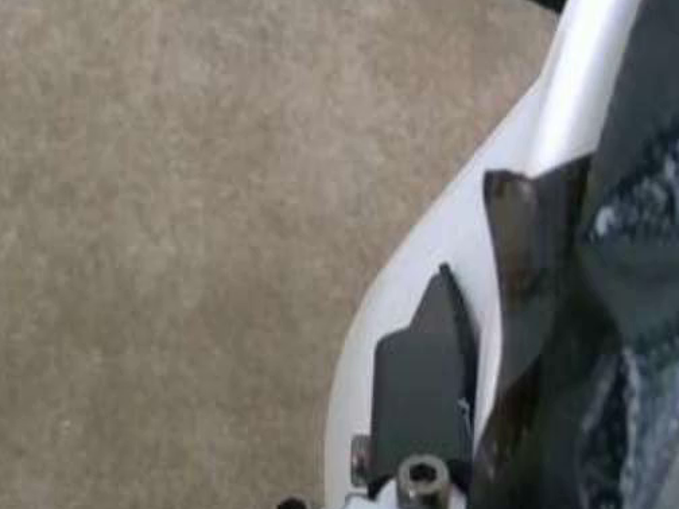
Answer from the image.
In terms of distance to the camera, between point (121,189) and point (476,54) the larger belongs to point (476,54).
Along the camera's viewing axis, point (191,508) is 41 cm out.
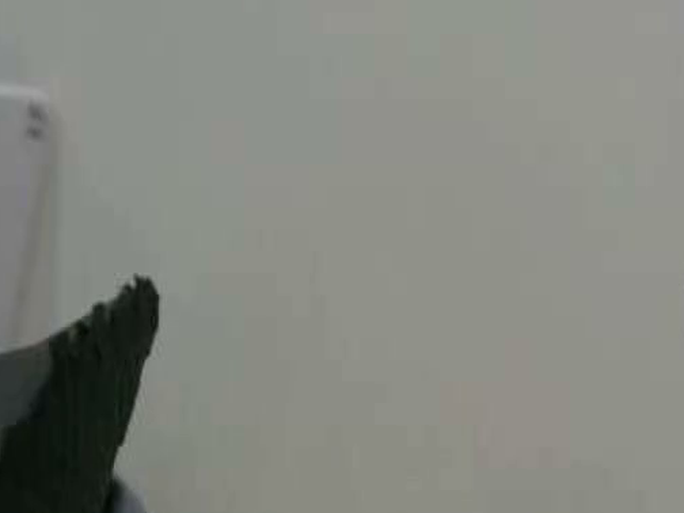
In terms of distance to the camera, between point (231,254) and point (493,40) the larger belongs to point (231,254).
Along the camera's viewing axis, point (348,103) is 68 cm out.
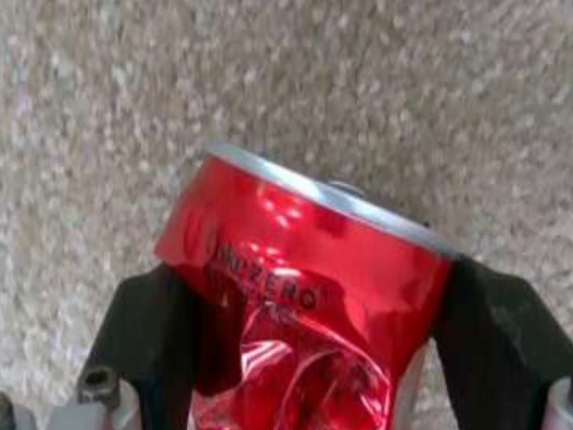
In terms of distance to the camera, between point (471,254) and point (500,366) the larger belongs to point (471,254).
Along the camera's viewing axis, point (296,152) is 13 cm out.
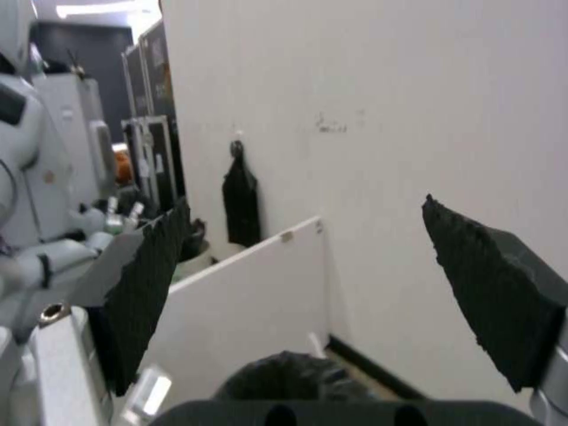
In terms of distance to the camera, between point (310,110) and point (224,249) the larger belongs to point (224,249).
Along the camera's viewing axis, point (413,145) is 75 cm out.
